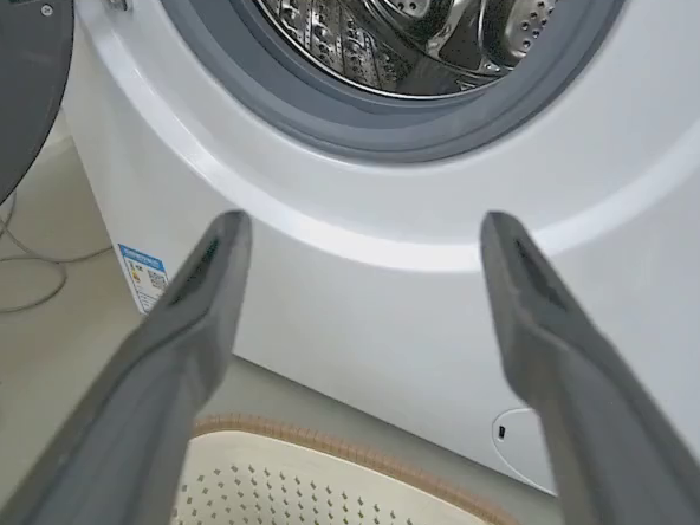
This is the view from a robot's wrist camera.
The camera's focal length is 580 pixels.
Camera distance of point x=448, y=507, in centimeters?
Maybe 40.7cm.
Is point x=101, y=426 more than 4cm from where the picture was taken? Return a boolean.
True
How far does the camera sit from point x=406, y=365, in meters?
Looks like 0.506m.
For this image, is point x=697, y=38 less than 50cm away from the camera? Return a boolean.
True
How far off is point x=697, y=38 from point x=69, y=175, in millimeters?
Straight line: 1049mm.
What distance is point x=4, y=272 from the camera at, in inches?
Depth: 33.7in.
